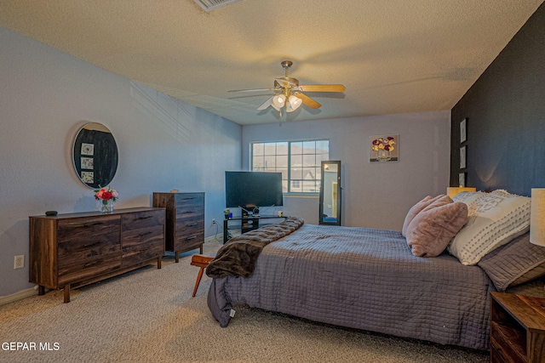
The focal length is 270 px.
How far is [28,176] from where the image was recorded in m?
2.58

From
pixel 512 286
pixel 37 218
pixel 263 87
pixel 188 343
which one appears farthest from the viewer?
pixel 263 87

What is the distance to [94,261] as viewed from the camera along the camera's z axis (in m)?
2.69

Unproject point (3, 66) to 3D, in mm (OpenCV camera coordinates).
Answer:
(-2363, -1011, 2410)

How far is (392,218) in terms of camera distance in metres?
5.08

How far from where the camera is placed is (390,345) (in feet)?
6.16

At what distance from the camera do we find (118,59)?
295 centimetres

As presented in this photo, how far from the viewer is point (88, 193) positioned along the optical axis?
309cm

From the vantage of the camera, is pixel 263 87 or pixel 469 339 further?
pixel 263 87

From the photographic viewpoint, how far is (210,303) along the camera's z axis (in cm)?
221

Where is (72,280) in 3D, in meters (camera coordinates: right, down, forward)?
(-1.83, 0.91, 2.51)

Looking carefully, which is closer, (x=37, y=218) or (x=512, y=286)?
(x=512, y=286)

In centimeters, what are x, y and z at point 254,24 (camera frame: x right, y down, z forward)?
(-15, -130, 227)

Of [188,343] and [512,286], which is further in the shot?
[188,343]

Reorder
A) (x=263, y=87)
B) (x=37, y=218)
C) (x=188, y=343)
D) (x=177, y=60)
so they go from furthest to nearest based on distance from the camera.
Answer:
(x=263, y=87)
(x=177, y=60)
(x=37, y=218)
(x=188, y=343)

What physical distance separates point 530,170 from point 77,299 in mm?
4052

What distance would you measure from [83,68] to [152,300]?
8.49ft

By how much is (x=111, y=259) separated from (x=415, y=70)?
3.92 meters

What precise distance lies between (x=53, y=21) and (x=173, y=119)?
2038 mm

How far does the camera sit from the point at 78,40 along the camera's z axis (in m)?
2.58

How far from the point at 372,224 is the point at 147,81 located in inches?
174

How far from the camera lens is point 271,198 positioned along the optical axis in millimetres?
5375

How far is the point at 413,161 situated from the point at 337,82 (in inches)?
95.2
